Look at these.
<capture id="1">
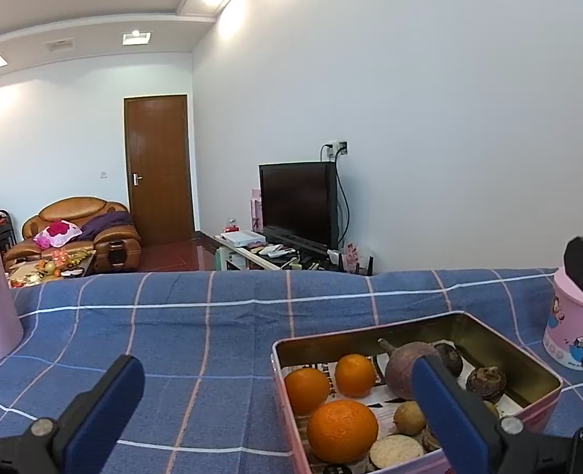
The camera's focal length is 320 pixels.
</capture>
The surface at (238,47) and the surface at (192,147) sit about 189 centimeters from each other.
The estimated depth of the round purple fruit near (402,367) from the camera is 22 centimeters.
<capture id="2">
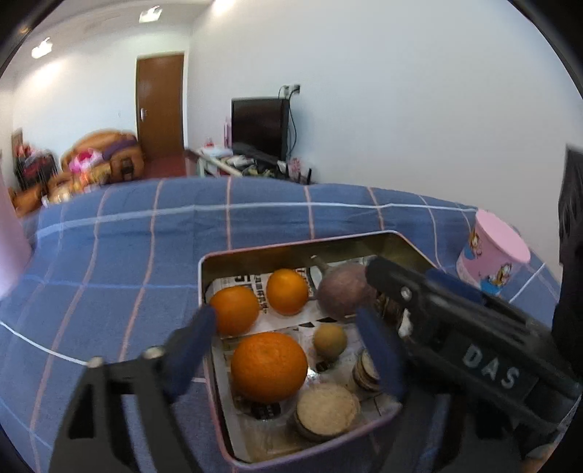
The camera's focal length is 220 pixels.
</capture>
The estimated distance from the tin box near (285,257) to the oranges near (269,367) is 11 centimeters.
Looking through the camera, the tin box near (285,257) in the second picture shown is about 20 centimeters away.
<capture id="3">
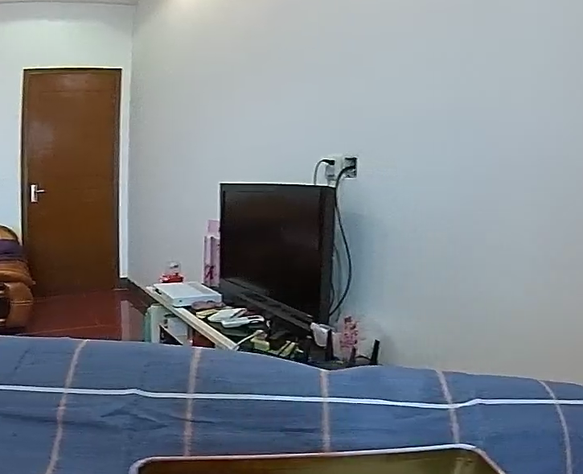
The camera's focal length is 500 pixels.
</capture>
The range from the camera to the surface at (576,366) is 97 centimeters.
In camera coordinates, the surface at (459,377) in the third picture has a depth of 34 centimeters.
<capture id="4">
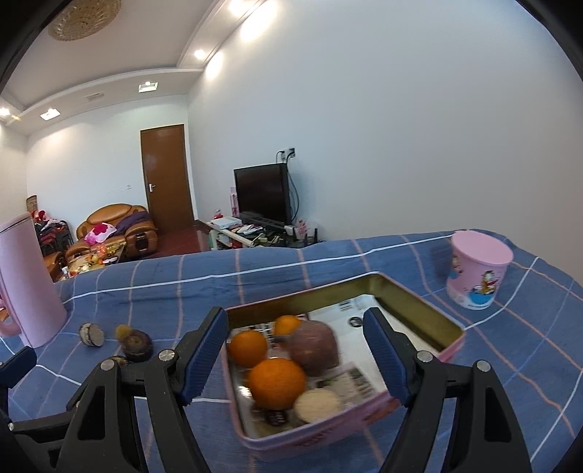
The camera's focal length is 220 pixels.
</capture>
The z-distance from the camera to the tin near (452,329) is 16 centimeters.
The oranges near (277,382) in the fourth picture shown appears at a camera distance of 15 centimeters.
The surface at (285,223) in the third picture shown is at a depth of 176 centimeters.
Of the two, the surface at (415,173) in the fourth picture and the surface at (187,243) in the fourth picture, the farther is the surface at (187,243) in the fourth picture.
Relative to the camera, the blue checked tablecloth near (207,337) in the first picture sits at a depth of 32 centimeters.
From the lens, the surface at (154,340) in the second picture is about 15 centimeters away.
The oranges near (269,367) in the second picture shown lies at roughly 11 centimeters from the camera.
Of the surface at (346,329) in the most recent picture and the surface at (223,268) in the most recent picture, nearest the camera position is the surface at (346,329) in the most recent picture.
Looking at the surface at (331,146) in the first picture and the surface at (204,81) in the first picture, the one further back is the surface at (204,81) in the first picture.
